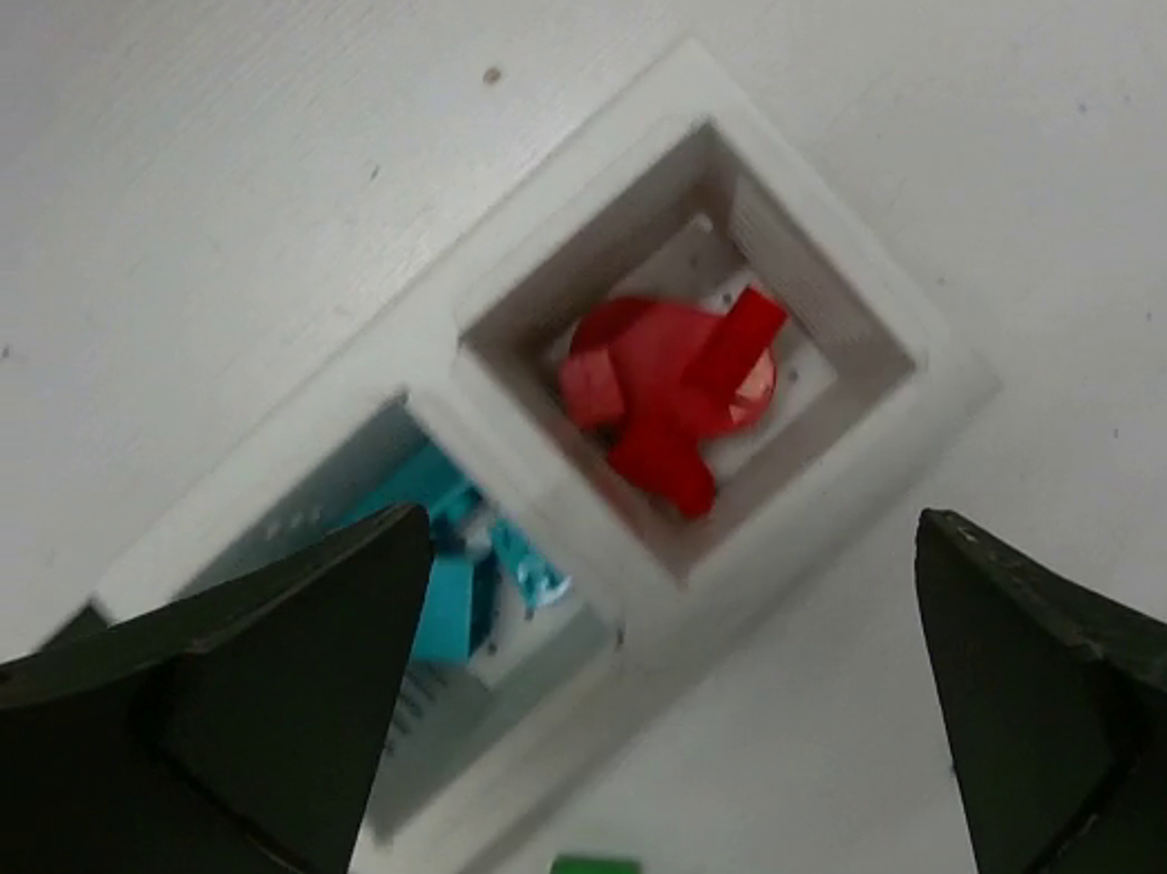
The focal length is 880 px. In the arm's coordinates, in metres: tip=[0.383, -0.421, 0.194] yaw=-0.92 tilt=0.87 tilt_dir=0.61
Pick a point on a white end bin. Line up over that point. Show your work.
White end bin: at (893, 300)
Where the gripper would land: (667, 479)
Gap right in the image ≈ 0.050 m
Gap up in the image ≈ 0.045 m
Image right, in the arm's axes = (cos(yaw), sin(yaw)) = (cos(-0.92), sin(-0.92)) = (0.606, -0.796)
Image up, in the arm's axes = (-sin(yaw), cos(yaw)) = (0.796, 0.606)
Move = gap right × image right + gap up × image up = 0.050 × (0.606, -0.796) + 0.045 × (0.796, 0.606) = (0.066, -0.013) m
Target = tip + move = (0.383, -0.421) + (0.066, -0.013) = (0.449, -0.434) m
Length of the move = √(0.066² + (-0.013)²) = 0.067 m
Lined up before the move (within 0.02 m)? 0.067 ≥ 0.02, so no
